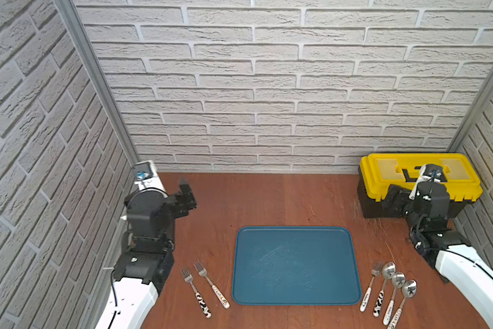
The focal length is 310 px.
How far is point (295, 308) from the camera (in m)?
0.896
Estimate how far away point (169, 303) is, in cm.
90.0
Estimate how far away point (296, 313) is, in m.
0.888
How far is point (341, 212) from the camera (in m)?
1.120
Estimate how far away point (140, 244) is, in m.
0.564
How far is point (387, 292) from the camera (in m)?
0.925
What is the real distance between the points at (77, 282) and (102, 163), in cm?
36.9
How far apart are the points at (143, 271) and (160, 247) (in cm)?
5.5
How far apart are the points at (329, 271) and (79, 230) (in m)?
0.737
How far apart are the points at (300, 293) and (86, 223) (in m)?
0.661
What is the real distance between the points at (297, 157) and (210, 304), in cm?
62.4
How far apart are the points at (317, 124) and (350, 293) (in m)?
0.577
